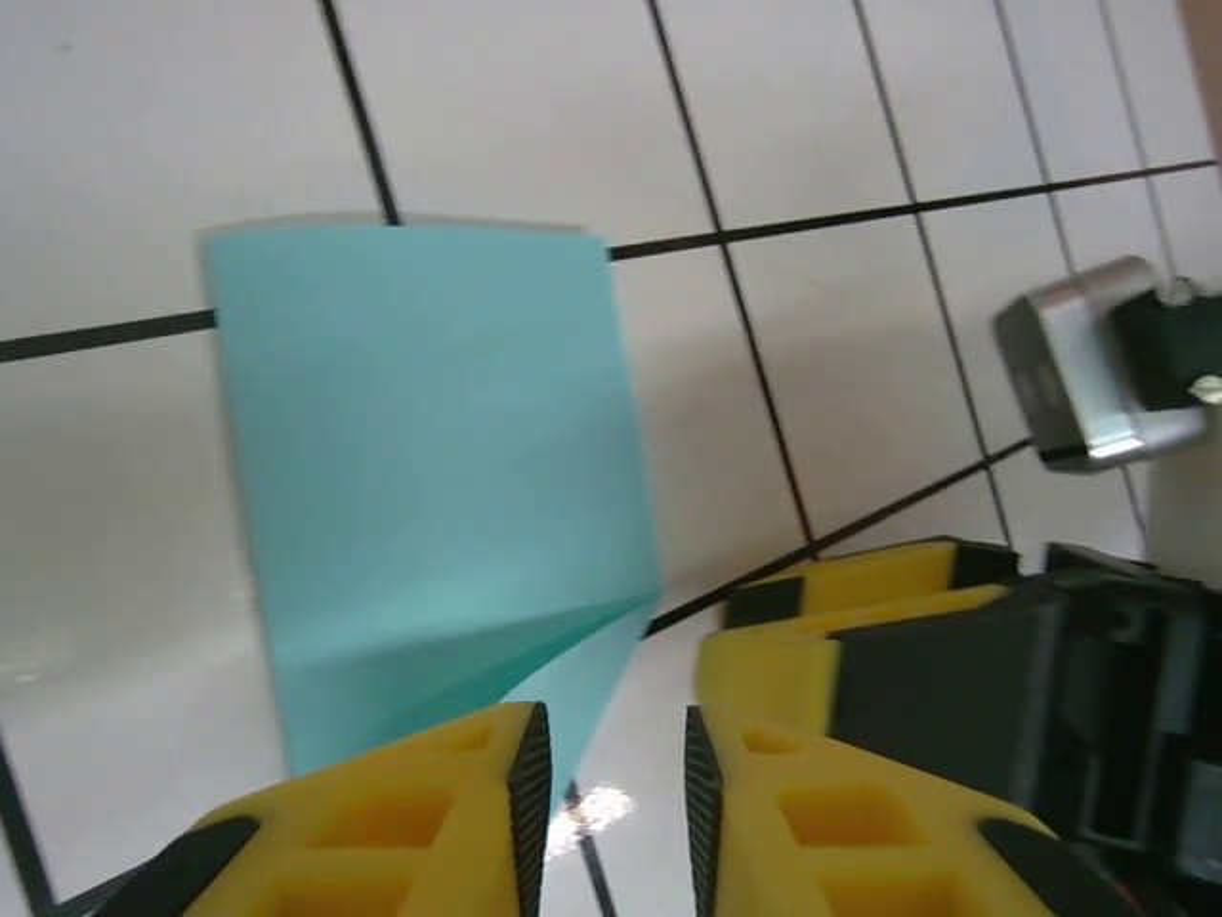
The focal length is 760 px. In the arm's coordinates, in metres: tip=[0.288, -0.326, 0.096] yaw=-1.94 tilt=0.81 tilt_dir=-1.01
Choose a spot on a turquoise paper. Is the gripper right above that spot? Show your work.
Turquoise paper: at (440, 434)
Spot straight below the gripper: (405, 670)
Error right in the image ≈ 0.006 m
Error up in the image ≈ 0.054 m
Image right, in the arm's axes = (cos(yaw), sin(yaw)) = (cos(-1.94), sin(-1.94)) = (-0.361, -0.933)
Image up, in the arm's axes = (-sin(yaw), cos(yaw)) = (0.933, -0.361)
Move = error right · image right + error up · image up = 0.006 · (-0.361, -0.933) + 0.054 · (0.933, -0.361) = (0.048, -0.025) m
Goal = tip + move = (0.288, -0.326) + (0.048, -0.025) = (0.336, -0.351) m
Distance to move = √(0.048² + (-0.025)²) = 0.054 m
Lined up (within 0.02 m)? 0.054 ≥ 0.02, so no
